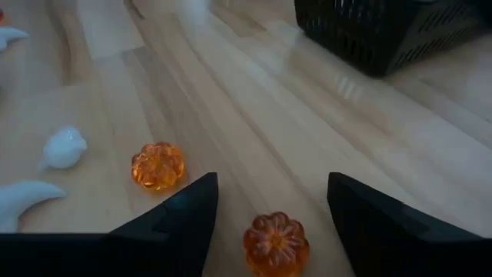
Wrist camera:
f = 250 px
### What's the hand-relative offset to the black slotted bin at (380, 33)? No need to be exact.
right by 6 cm, up by 6 cm, forward by 6 cm

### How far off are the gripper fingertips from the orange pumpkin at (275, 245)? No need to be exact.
3 cm

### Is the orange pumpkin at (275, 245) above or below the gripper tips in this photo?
below

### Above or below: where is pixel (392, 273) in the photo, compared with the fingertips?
below

